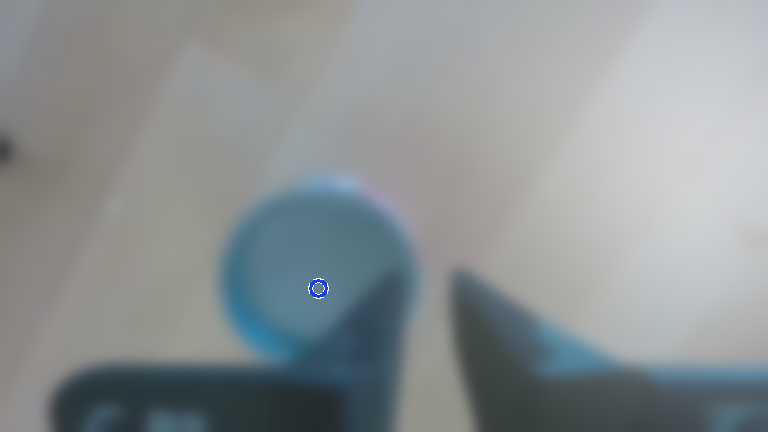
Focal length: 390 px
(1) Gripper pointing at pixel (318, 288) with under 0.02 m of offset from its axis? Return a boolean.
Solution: False
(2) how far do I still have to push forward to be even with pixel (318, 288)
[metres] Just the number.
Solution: 0.022
